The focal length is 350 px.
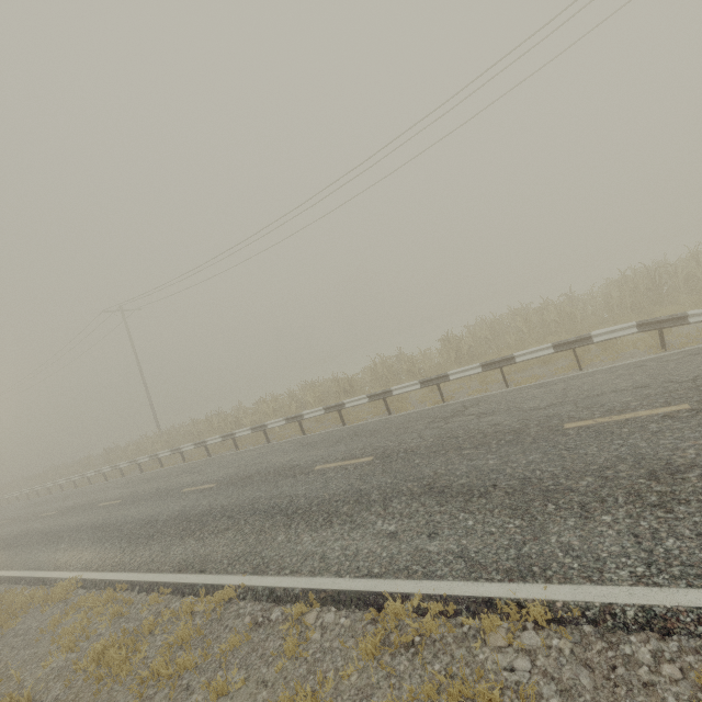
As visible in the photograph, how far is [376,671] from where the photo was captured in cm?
349

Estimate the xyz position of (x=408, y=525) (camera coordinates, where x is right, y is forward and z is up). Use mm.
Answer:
(870, 5301, -2642)

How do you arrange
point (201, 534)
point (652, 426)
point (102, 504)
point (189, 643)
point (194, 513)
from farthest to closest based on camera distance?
1. point (102, 504)
2. point (194, 513)
3. point (201, 534)
4. point (652, 426)
5. point (189, 643)

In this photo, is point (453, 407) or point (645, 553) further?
point (453, 407)

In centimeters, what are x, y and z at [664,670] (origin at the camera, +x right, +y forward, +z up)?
(236, 265, -241)

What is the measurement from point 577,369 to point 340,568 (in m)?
8.85

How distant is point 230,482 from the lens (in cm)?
1085

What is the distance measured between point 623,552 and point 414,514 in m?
2.69

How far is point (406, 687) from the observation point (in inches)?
128

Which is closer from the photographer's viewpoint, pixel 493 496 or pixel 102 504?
pixel 493 496

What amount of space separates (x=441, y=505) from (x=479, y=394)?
6.27 meters

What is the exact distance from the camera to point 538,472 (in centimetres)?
534

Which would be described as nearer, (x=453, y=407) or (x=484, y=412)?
(x=484, y=412)

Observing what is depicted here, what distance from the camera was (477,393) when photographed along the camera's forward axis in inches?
445

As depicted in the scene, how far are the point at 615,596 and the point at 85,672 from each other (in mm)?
7001

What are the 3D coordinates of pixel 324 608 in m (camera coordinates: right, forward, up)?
(-0.35, 4.55, -3.33)

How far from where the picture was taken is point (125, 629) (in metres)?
5.62

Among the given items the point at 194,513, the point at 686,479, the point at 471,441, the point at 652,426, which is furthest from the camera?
the point at 194,513

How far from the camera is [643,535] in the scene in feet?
12.0

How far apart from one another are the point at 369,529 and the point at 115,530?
30.1ft

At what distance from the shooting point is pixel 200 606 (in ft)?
18.1
